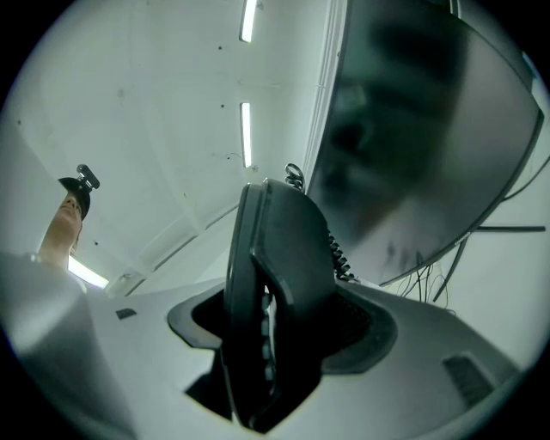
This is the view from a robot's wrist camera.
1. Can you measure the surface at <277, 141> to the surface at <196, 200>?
2.58m
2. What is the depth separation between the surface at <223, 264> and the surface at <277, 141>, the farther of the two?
1.00m
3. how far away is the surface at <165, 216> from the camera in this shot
2.01m
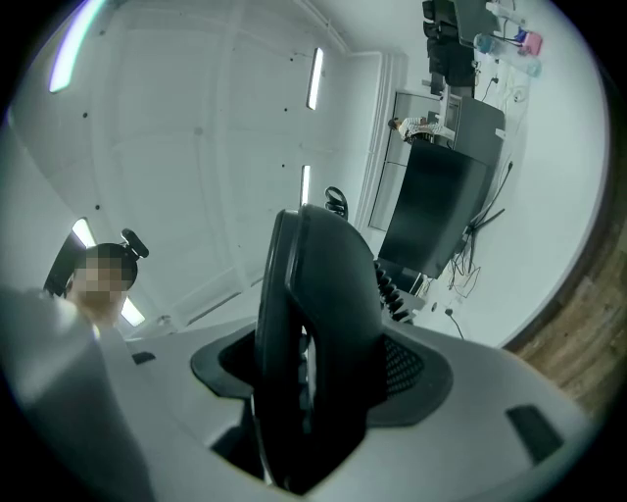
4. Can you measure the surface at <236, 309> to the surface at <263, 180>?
2.55m
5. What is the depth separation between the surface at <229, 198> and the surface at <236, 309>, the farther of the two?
0.53m
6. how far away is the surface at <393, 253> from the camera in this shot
0.75m
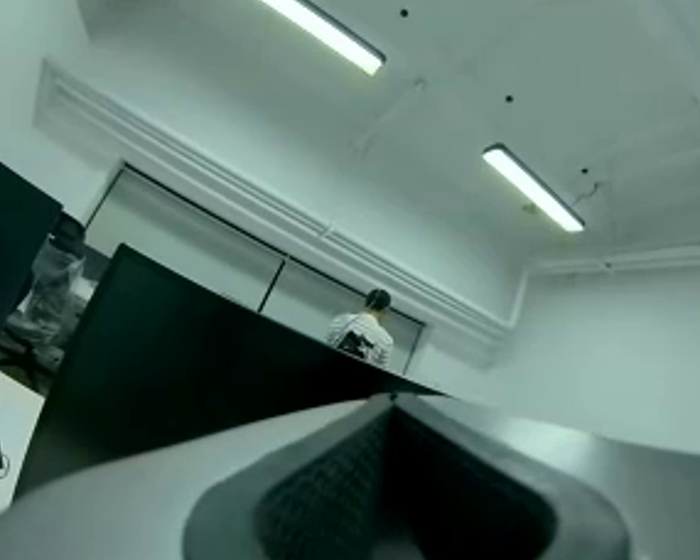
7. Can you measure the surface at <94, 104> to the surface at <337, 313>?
2.98m
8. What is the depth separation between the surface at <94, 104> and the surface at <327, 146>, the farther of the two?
0.84m
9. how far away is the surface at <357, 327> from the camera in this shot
2.51m
